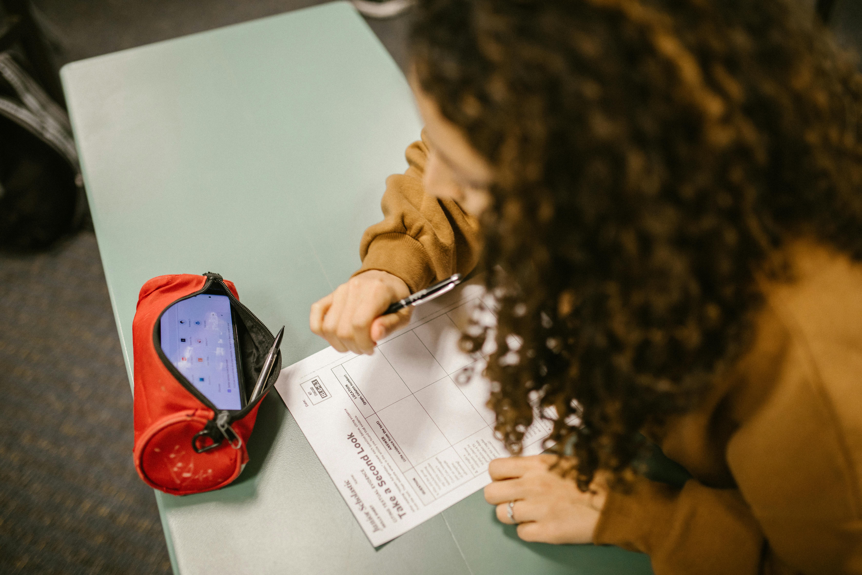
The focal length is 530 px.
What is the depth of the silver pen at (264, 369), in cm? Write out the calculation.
Edges: (284, 326), (253, 401)
Actual size across the view ≈ 10.0 cm
Size in pixels = √((284 - 253)² + (401 - 326)²) = 81 px
Depth = focal length × actual size / size in pixels = 530 × 10.0 / 81 = 65.4 cm
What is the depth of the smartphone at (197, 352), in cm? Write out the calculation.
Edges: (202, 293), (220, 410)
Actual size across the view ≈ 14.0 cm
Size in pixels = √((220 - 202)² + (410 - 293)²) = 118 px
Depth = focal length × actual size / size in pixels = 530 × 14.0 / 118 = 62.9 cm
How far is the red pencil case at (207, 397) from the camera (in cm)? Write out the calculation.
Edges: (207, 273), (205, 491)
Actual size across the view ≈ 24.1 cm
Size in pixels = √((207 - 205)² + (491 - 273)²) = 218 px
Depth = focal length × actual size / size in pixels = 530 × 24.1 / 218 = 58.6 cm
